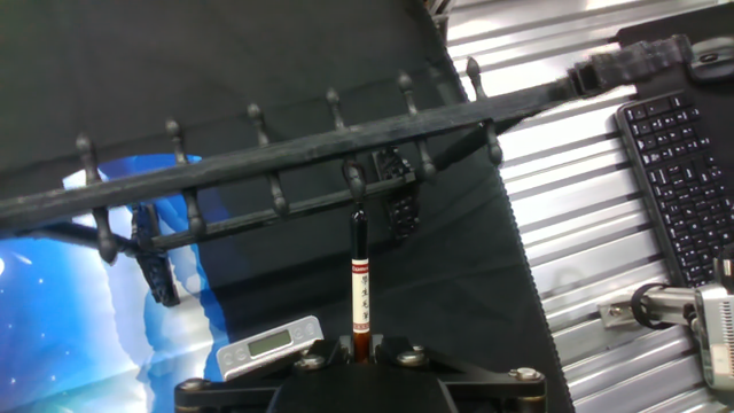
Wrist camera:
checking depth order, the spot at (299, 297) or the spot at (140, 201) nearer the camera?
spot at (140, 201)
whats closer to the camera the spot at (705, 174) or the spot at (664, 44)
spot at (664, 44)
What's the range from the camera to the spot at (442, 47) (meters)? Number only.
0.610
